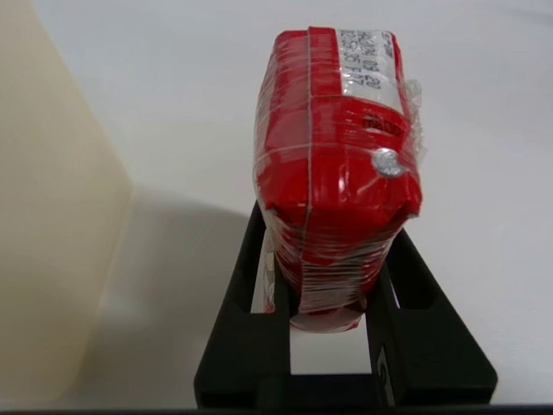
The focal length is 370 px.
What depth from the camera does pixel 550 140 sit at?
0.697 ft

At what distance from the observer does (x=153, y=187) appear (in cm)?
20.8

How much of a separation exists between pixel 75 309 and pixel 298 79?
13.6cm

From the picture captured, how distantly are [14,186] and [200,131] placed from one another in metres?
0.12

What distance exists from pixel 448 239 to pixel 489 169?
2.17 inches

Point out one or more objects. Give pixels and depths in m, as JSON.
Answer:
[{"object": "bin wall", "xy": [18, 230], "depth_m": 0.118}, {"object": "shrink-wrapped red carton", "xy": [332, 156], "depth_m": 0.061}]

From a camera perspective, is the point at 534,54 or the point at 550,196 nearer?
the point at 550,196

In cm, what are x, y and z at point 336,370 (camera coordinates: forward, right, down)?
(15.5, 2.5, 6.9)

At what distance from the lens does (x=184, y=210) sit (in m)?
0.20

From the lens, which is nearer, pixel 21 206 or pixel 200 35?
pixel 21 206

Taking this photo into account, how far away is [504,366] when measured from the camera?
15.2cm

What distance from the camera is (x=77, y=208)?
0.490ft

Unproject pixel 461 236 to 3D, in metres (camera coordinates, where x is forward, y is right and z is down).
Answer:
(0.184, 0.094, 0.015)

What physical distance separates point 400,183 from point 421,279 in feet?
0.10

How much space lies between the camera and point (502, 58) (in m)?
0.25

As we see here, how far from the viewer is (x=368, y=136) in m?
0.06

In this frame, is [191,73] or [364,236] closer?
[364,236]

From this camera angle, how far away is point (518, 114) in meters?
0.22
